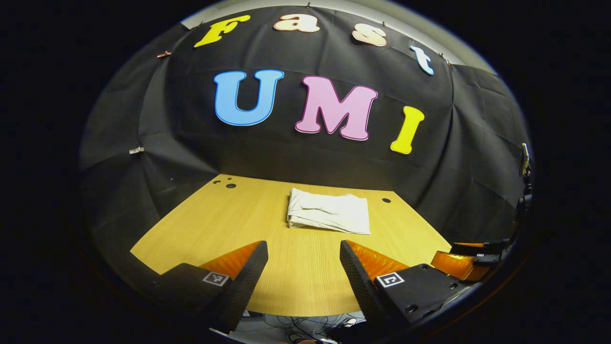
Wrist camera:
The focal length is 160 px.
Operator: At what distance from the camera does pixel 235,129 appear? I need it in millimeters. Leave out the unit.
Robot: 636
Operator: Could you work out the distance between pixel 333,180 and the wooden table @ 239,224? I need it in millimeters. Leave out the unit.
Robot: 560
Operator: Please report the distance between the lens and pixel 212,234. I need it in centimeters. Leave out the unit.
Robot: 38
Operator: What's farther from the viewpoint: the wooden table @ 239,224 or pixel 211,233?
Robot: wooden table @ 239,224
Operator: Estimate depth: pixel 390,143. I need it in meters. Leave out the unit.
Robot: 0.68
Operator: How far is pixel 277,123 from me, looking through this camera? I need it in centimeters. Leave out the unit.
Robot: 63
